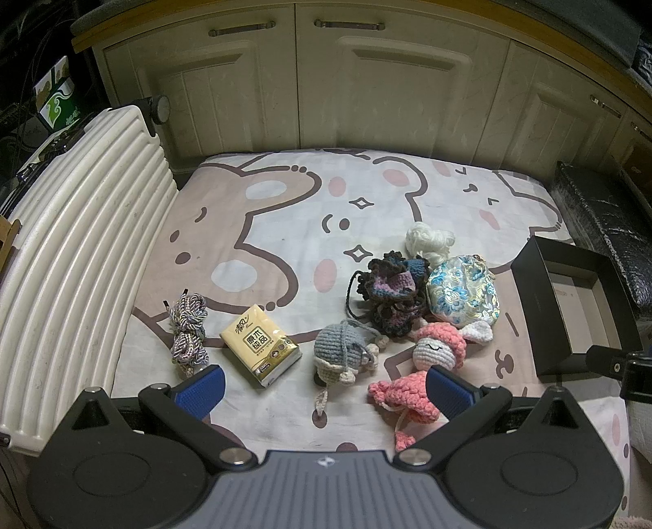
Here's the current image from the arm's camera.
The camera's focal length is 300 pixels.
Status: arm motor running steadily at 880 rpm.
<question>Between the cartoon-bear mat seen at [285, 228] and the blue floral pouch seen at [463, 295], how far is it, in cm? Format: JSON</question>
<answer>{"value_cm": 26.2}</answer>
<question>Pick the nearer of the yellow tissue pack seen at [261, 350] and the cartoon-bear mat seen at [285, 228]. Format: JSON</question>
<answer>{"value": "yellow tissue pack"}</answer>
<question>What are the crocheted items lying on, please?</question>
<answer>A cloth with cartoon animal faces</answer>
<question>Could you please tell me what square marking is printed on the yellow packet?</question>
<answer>A QR code</answer>
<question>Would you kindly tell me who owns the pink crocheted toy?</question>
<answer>Sorry, the photo can't show that</answer>
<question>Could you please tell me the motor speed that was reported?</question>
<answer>880 rpm</answer>
<question>From this vantage point, how far off is the spot at [293, 210], in cm? Format: JSON</question>
<answer>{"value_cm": 44.8}</answer>
<question>Depth reading at the blue floral pouch seen at [463, 295], in cm? Format: JSON</question>
<answer>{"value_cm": 29.9}</answer>
